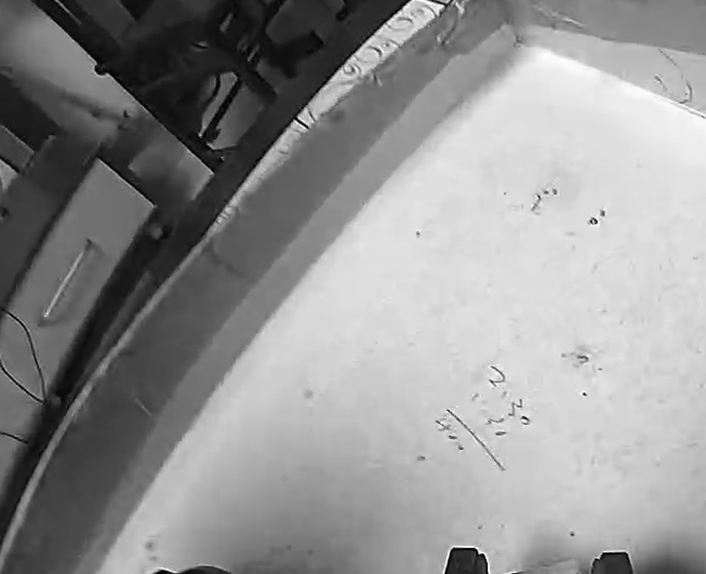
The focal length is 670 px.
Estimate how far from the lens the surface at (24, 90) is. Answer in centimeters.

170.8 cm.

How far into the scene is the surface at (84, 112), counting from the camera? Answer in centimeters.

186.1 cm.

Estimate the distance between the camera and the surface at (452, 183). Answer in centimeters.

19.6 cm.

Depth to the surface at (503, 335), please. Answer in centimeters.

16.4 cm.

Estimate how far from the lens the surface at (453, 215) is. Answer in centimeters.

19.0 cm.

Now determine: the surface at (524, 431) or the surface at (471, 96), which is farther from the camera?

The surface at (471, 96).

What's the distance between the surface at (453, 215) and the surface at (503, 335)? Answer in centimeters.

4.3 cm.

